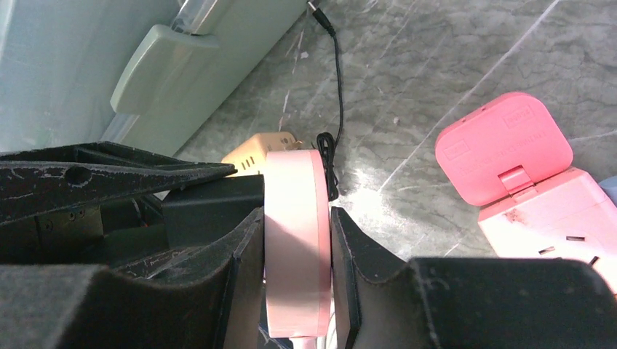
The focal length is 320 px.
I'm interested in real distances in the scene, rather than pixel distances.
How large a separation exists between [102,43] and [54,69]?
0.040 meters

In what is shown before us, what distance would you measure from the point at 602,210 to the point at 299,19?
10.66 inches

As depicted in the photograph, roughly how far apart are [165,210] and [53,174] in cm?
4.5

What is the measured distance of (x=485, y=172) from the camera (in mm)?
196

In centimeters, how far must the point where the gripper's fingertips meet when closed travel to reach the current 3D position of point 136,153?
10.7

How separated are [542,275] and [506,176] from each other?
0.186m

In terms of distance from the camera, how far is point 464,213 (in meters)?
0.245

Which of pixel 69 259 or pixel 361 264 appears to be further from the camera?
pixel 69 259

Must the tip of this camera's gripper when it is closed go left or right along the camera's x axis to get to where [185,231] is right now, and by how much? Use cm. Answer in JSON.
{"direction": "left", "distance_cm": 5.7}

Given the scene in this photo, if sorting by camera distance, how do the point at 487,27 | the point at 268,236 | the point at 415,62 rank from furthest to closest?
the point at 415,62 > the point at 487,27 > the point at 268,236

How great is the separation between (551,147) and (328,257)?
5.82 inches

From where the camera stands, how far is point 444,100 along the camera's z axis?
24.1cm

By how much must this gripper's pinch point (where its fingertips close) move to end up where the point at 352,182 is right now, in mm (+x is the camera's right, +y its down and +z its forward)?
(41, -10, 145)

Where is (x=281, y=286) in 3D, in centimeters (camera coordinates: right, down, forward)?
(-1.3, 4.7, 13.1)

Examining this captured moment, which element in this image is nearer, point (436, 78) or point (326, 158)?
point (436, 78)

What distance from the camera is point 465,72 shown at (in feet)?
0.757

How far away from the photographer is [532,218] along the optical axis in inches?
6.69

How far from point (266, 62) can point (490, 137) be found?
230mm

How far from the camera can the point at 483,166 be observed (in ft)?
0.641

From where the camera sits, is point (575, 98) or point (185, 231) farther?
point (575, 98)

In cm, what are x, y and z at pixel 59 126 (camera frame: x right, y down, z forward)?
(-22.4, -4.1, 27.4)

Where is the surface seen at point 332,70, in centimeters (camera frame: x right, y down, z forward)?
(1.7, -9.4, 29.0)

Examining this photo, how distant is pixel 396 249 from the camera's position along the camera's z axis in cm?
27.9

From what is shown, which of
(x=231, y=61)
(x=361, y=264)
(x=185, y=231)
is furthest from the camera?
(x=231, y=61)

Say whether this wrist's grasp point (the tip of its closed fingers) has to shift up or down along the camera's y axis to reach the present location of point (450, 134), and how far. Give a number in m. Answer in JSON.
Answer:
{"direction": "up", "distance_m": 0.043}

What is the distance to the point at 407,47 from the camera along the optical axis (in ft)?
0.821

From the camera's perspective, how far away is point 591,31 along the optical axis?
0.626 ft
